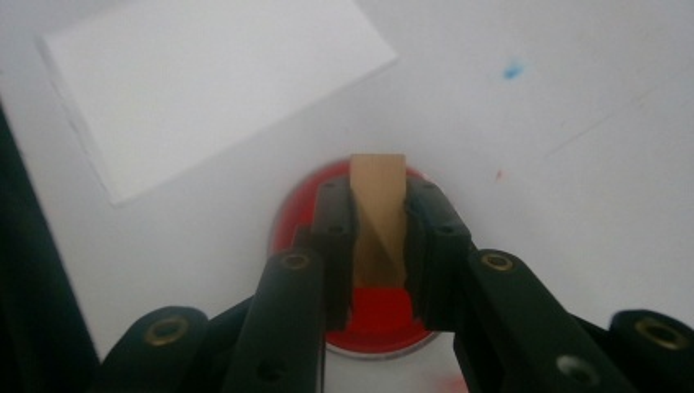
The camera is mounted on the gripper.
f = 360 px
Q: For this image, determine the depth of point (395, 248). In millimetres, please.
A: Point (395, 248) appears at a camera distance of 96 millimetres.
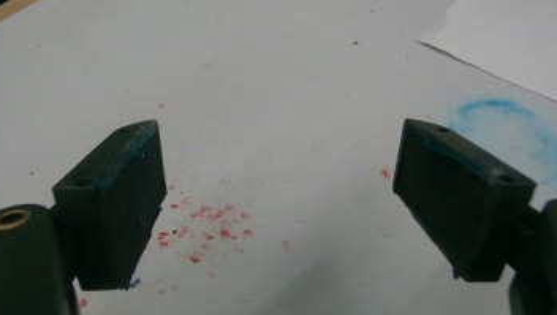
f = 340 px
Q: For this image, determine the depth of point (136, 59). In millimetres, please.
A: Point (136, 59) appears at a camera distance of 238 millimetres.
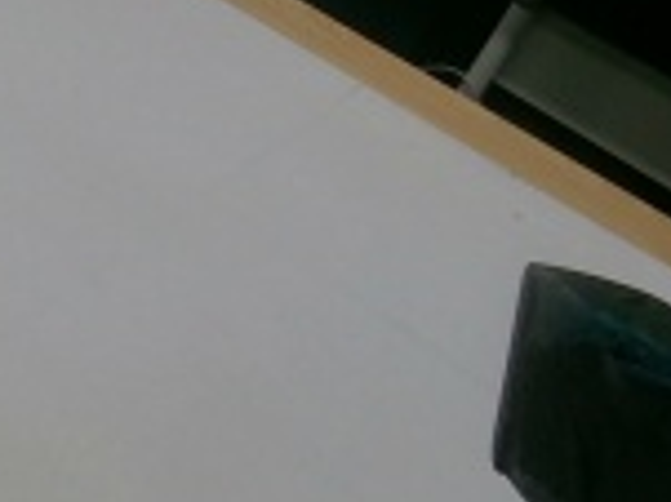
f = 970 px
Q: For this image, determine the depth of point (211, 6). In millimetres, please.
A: Point (211, 6) appears at a camera distance of 467 millimetres.
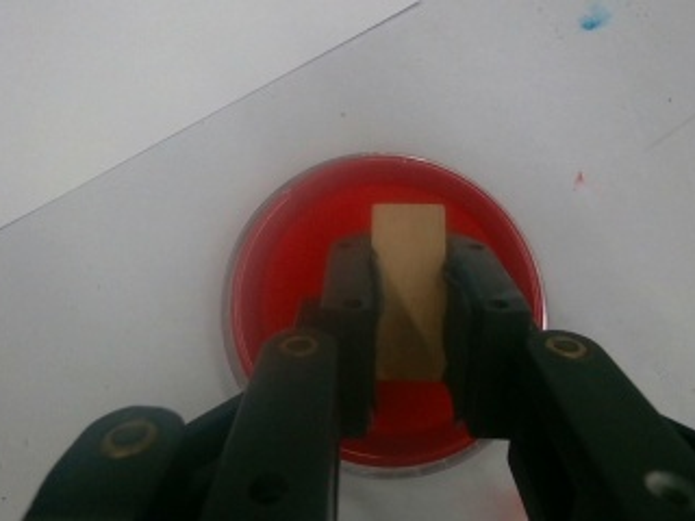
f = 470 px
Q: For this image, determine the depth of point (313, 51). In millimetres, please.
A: Point (313, 51) appears at a camera distance of 145 millimetres.
